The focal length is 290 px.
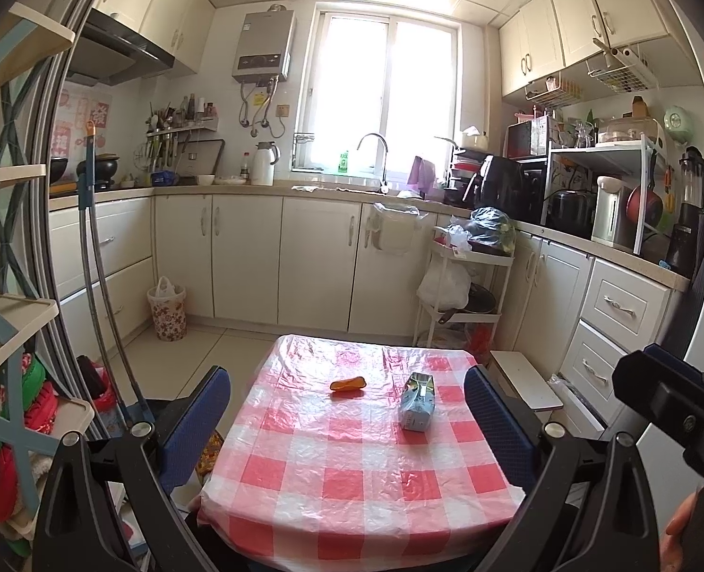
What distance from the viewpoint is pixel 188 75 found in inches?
56.49

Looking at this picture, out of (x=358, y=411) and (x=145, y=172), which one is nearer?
(x=358, y=411)

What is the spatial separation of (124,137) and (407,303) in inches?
84.26

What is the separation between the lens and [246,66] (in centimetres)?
135.2

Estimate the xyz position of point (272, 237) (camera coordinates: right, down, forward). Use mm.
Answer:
(-383, -235, 1354)

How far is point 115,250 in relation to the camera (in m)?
1.004

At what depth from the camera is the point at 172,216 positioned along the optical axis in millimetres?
1282

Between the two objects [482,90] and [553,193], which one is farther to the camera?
[482,90]

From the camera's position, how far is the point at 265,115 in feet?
5.257

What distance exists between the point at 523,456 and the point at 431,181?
183.9 cm

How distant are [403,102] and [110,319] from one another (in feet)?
6.666

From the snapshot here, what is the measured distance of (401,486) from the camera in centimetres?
33.2

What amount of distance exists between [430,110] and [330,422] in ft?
6.608

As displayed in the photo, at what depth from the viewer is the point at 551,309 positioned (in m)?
0.937

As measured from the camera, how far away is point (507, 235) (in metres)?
1.092

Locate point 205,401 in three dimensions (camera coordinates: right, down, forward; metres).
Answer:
(-0.051, 0.040, 0.087)

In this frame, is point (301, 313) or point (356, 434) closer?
point (356, 434)
